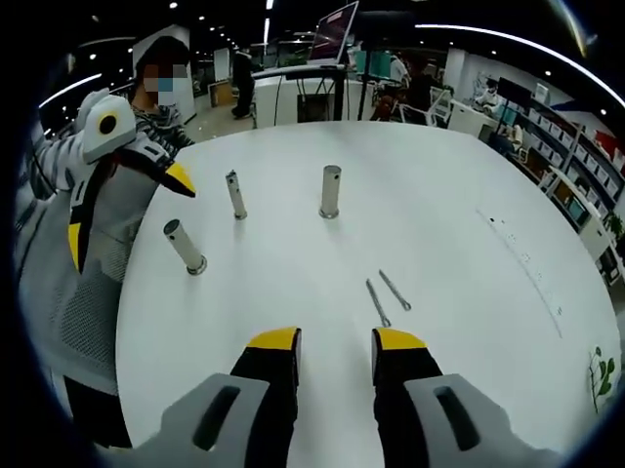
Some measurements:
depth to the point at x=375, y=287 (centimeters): 19.7
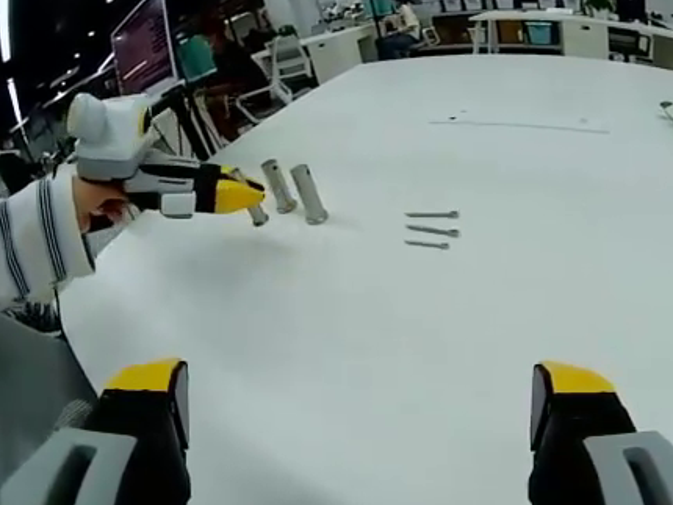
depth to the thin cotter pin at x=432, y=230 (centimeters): 30.3
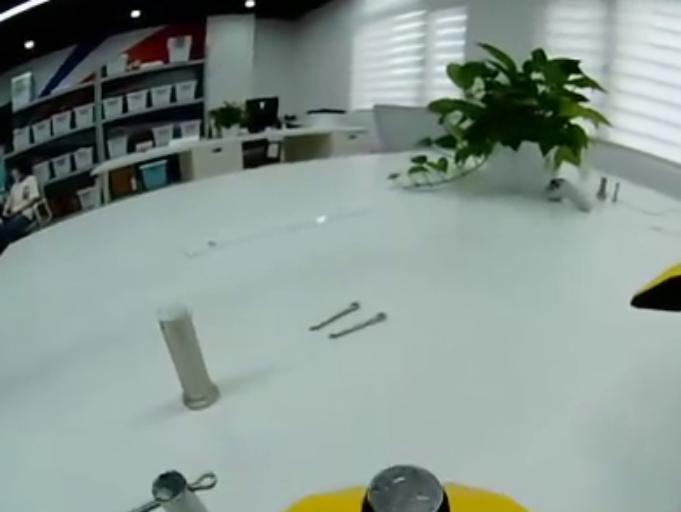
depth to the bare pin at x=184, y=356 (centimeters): 19.9
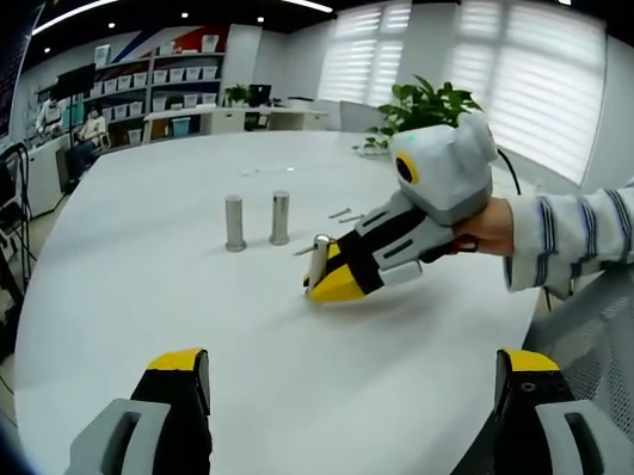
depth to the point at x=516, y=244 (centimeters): 16.5
